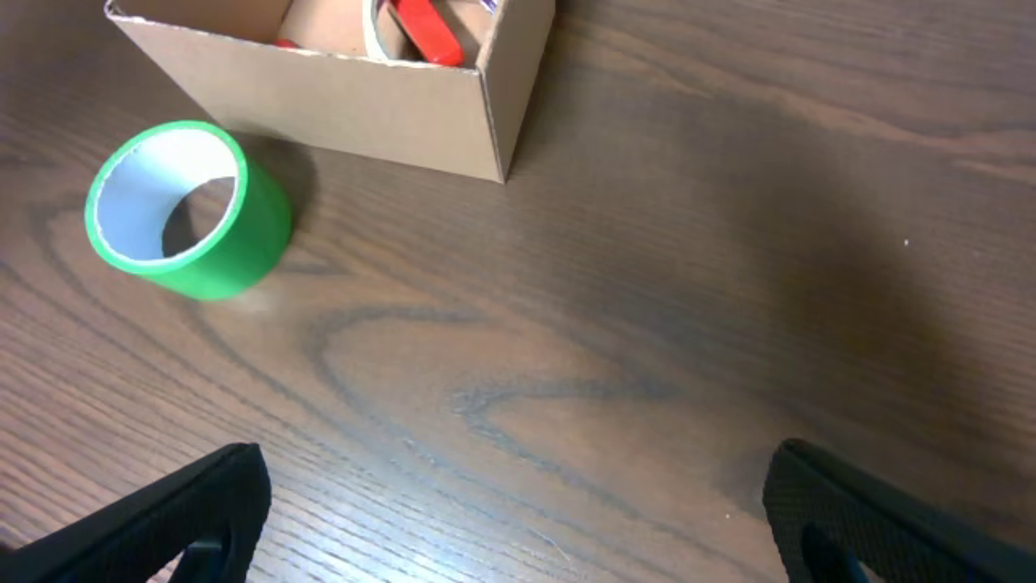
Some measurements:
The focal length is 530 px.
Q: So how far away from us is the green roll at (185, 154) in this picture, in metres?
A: approx. 0.30 metres
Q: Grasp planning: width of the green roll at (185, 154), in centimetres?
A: approx. 10 centimetres
